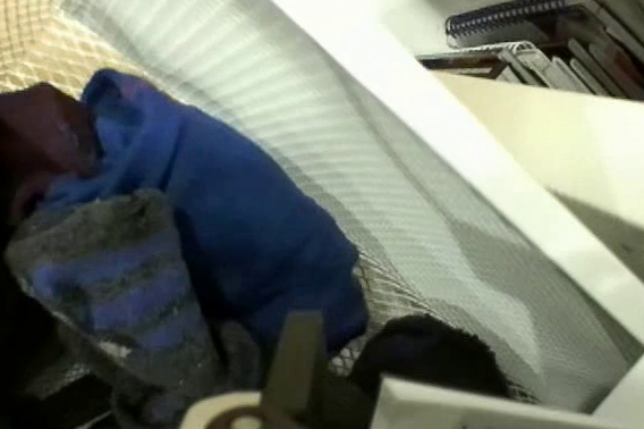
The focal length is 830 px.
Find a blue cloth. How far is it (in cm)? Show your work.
Location: (268, 249)
Opposite edges: (99, 144), (366, 318)
Span in the image = √((366 - 99)² + (318 - 144)²) = 319 px
True span ≈ 11.3 cm
Depth = focal length × true span / span in the image = 830 × 11.3 / 319 = 29.4 cm
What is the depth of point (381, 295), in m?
0.34
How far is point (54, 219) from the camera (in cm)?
23.5
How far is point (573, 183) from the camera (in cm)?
24.9
